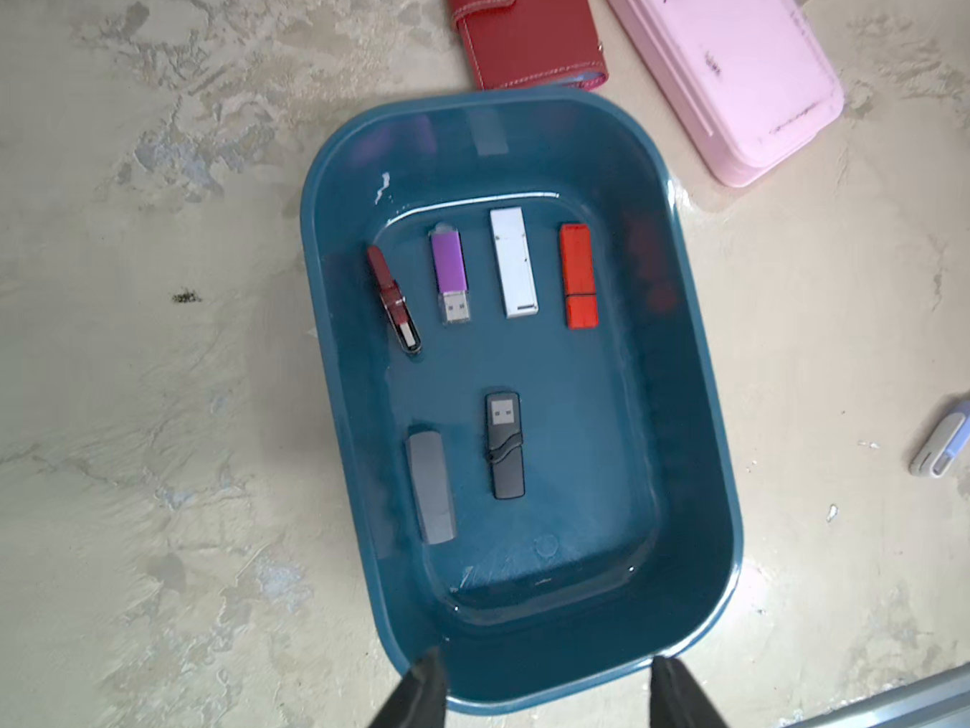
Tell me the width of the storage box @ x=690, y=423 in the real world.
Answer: roughly 165 millimeters
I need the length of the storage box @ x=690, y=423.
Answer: roughly 244 millimeters
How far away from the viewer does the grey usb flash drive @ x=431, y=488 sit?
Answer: roughly 250 millimeters
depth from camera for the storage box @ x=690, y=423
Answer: roughly 244 millimeters
